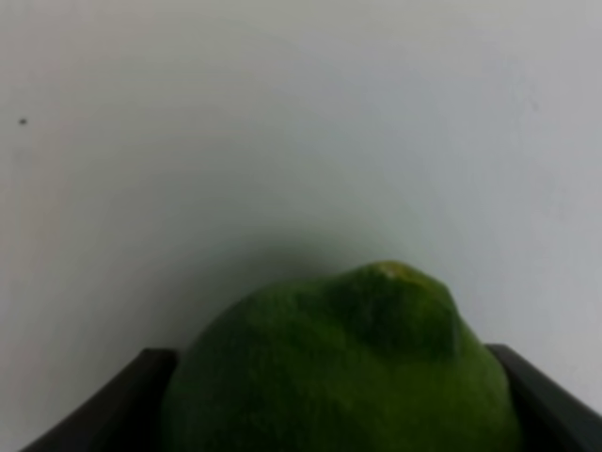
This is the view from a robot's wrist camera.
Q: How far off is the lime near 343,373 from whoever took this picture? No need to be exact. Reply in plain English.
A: Estimated at 8 centimetres.
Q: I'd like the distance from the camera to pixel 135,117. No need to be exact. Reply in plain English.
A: Its depth is about 10 centimetres.
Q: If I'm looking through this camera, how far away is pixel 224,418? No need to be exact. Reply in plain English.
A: Approximately 8 centimetres.
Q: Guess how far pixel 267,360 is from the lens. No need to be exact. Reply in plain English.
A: It's roughly 8 centimetres from the lens.
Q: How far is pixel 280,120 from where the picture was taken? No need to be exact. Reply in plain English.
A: About 11 centimetres.
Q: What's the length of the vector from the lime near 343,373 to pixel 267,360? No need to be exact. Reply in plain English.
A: Approximately 1 centimetre.
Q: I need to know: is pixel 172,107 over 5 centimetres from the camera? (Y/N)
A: Y
